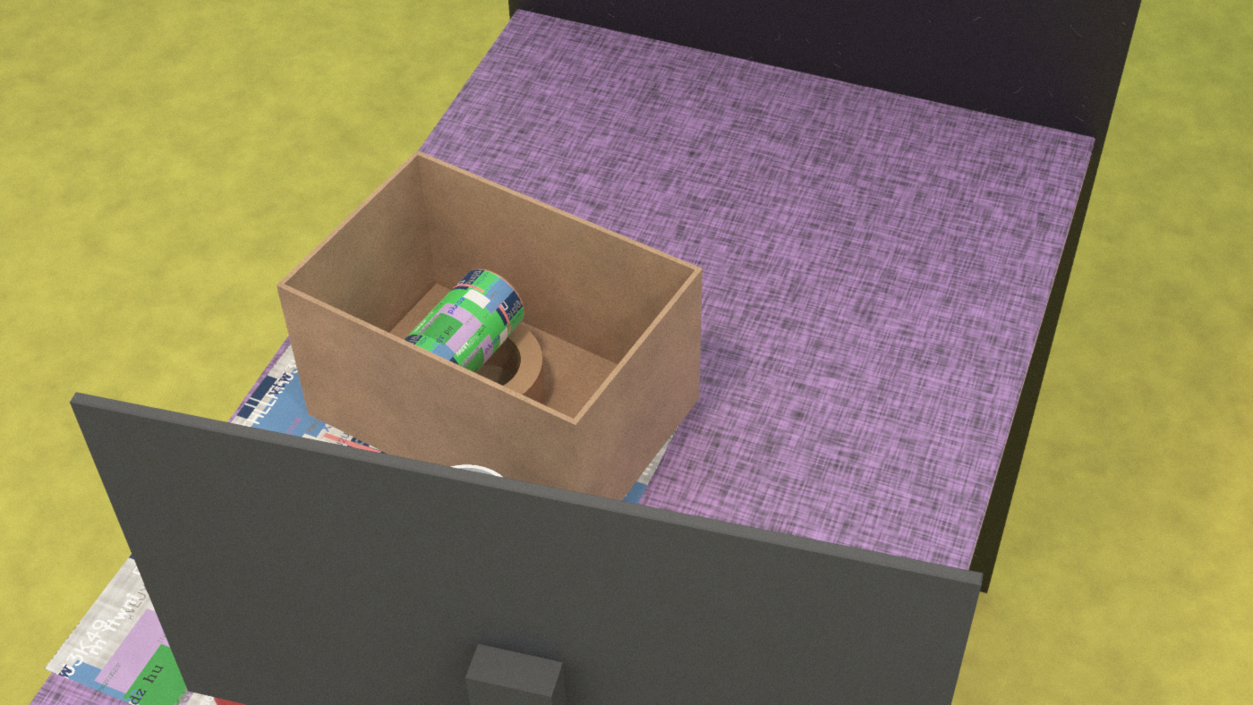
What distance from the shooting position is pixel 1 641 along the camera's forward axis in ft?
7.797

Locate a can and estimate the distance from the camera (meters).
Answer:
(471, 320), 1.446 meters

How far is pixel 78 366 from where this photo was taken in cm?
273.0

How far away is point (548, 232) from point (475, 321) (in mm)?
107

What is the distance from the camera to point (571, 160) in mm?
1757

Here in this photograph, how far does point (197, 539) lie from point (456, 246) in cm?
59.3

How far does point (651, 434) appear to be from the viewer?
1.454 m

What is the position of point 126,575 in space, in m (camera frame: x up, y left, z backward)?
(-0.190, 0.425, -1.410)

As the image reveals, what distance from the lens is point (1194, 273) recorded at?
2.833 metres

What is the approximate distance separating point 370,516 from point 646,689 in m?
0.206

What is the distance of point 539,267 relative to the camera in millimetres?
1523

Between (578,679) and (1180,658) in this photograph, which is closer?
(578,679)

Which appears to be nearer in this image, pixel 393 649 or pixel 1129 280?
pixel 393 649

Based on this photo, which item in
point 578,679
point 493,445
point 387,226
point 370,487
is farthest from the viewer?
point 387,226

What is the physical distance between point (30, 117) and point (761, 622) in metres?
2.602

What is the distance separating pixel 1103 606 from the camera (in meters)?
2.388

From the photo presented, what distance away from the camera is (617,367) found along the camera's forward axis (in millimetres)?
1332

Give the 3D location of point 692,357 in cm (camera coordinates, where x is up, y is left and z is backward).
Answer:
(-0.4, -5.8, -147.0)
